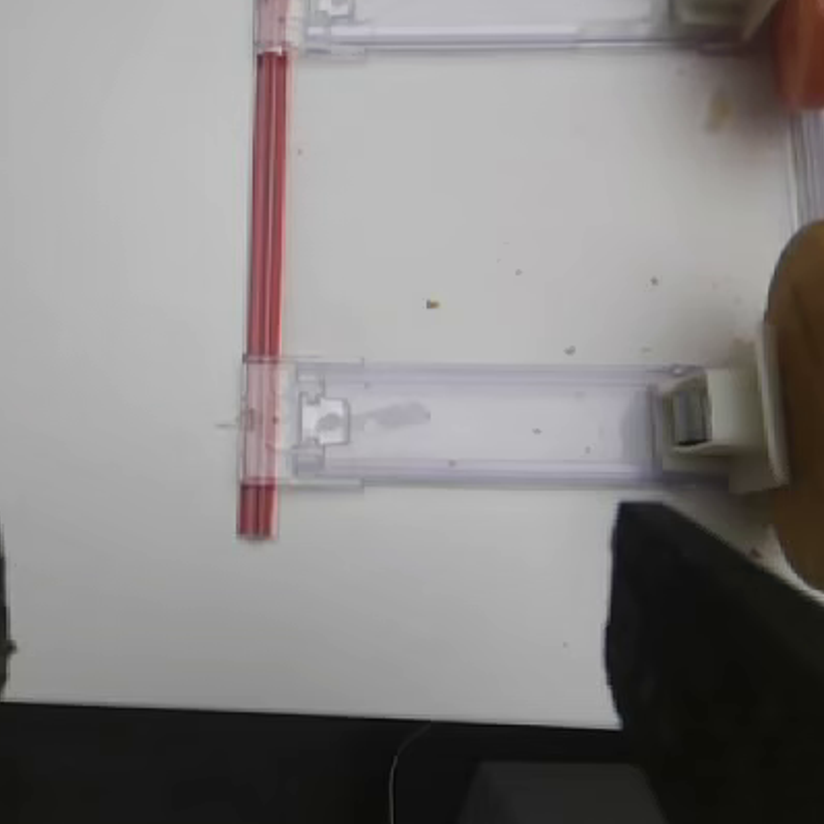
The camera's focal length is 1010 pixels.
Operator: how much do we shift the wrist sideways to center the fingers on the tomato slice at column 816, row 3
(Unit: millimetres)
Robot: Right: 133 millimetres.
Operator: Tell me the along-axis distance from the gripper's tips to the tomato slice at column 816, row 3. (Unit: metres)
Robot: Approx. 0.172 metres.
